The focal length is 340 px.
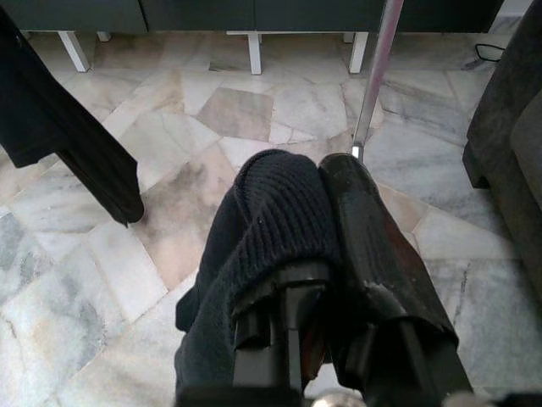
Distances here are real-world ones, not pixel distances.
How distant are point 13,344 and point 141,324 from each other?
0.909ft

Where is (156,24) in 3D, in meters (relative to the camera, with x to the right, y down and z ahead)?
(-0.379, -0.573, 1.122)

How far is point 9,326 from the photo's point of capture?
0.777m

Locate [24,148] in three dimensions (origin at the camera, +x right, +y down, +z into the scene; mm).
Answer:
(-400, -81, 552)

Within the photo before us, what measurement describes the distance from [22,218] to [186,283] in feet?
1.735

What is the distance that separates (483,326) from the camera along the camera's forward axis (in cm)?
74.3

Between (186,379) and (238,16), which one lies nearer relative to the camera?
(186,379)

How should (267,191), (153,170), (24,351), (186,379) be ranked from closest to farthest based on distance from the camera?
(267,191), (186,379), (24,351), (153,170)

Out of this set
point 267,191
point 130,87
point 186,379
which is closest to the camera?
point 267,191

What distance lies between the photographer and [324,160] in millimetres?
84

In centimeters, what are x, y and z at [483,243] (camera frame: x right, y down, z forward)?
(53.4, 11.3, 86.2)

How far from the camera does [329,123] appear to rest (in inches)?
44.90

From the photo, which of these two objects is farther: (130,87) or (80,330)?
(130,87)

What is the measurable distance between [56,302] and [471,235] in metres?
1.035

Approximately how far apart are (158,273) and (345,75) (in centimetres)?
97.0

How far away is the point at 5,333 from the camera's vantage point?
0.768 metres

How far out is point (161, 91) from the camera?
1.278 meters

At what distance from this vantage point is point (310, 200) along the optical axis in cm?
6.7

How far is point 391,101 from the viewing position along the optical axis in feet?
3.921

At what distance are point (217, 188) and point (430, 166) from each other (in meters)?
0.634

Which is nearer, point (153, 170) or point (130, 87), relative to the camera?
point (153, 170)

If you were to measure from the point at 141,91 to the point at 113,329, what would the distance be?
2.888 ft

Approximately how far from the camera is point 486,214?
0.913 metres
